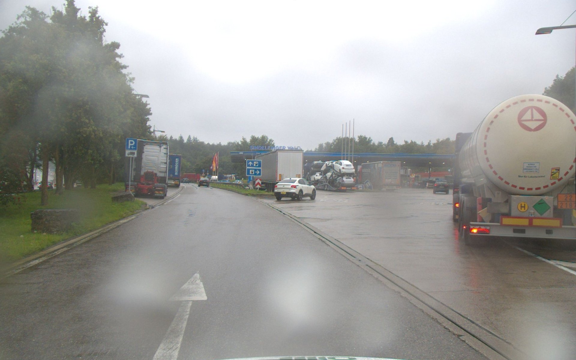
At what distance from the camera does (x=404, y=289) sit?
7.00 m

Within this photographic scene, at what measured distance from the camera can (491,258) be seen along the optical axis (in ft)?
32.5

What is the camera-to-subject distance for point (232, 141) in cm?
4720

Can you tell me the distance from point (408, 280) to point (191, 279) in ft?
10.9

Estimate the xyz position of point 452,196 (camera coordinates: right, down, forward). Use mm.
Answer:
(3415, 386, 10362)

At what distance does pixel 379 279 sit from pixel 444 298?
1441mm

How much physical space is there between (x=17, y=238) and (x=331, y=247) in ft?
24.6

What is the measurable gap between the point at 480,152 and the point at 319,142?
35.4 metres

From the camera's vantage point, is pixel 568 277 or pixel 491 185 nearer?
pixel 568 277

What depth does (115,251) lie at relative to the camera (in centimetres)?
1014

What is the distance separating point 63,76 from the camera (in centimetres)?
1772

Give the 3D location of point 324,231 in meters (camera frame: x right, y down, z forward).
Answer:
(0.97, 1.59, 14.91)

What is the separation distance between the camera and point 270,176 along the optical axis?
44.9 metres

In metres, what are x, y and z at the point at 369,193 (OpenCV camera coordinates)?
(10.09, 2.04, 63.59)

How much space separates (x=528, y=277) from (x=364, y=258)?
2.98 meters

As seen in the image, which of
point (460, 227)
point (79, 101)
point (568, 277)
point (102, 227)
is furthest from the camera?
point (79, 101)

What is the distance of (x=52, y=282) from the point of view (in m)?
7.00

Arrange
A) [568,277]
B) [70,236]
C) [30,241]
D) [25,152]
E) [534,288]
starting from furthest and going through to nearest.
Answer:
1. [25,152]
2. [70,236]
3. [30,241]
4. [568,277]
5. [534,288]

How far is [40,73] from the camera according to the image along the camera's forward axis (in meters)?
17.8

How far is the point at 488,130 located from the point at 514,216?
1769 millimetres

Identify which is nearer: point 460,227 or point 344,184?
point 460,227

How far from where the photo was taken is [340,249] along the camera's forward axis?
10.8 metres
